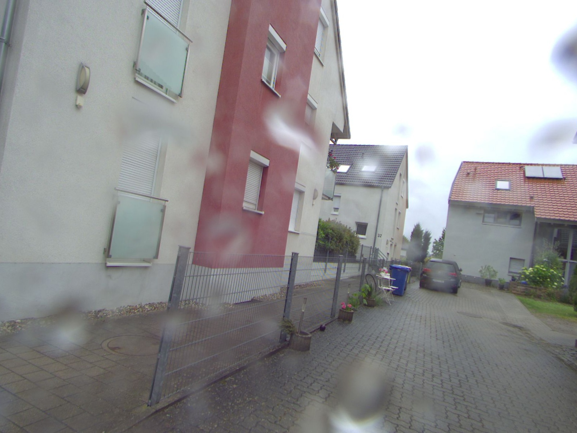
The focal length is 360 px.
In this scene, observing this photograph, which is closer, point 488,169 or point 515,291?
point 515,291

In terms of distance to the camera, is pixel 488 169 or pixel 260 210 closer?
pixel 260 210

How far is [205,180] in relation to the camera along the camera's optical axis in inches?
289

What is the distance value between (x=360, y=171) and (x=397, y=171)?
2.87 metres

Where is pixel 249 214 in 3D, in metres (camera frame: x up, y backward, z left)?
(0.03, -8.11, 0.89)

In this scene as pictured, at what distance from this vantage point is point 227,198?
23.9ft

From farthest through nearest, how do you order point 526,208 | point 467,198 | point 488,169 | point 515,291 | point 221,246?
1. point 488,169
2. point 467,198
3. point 526,208
4. point 515,291
5. point 221,246

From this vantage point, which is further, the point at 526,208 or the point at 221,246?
the point at 526,208

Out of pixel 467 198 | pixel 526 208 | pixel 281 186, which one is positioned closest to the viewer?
pixel 281 186

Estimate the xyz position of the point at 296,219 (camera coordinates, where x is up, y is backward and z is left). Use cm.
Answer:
(-9, -1204, -25)

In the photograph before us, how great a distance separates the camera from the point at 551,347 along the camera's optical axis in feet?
28.2

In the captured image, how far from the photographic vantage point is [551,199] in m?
25.3

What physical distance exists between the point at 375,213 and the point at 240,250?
18.9 metres

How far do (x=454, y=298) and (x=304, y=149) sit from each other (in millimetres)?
9772

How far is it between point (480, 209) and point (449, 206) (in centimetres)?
206

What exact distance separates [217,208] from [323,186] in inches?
279

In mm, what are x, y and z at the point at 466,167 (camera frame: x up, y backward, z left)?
(4040, -31422, -15385)

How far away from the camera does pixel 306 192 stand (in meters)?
12.2

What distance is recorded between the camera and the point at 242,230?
792 centimetres

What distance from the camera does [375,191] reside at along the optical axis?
25.5m

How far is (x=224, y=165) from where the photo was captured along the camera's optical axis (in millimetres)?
7185

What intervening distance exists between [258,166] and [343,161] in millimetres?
21964

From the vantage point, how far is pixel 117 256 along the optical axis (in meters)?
5.63
